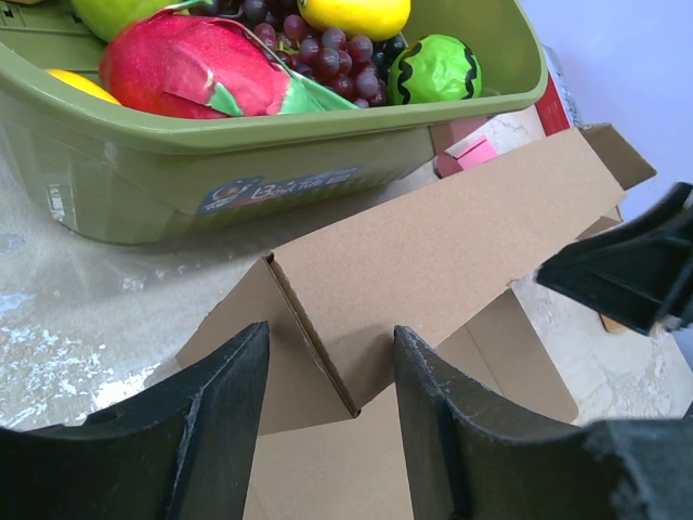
1. Forward gap along the approach axis between gripper tips and the box at (427, 260)?
35 mm
2. does the gripper's pointing line pass within 20 mm of the box at (427, 260)
(Y/N)
N
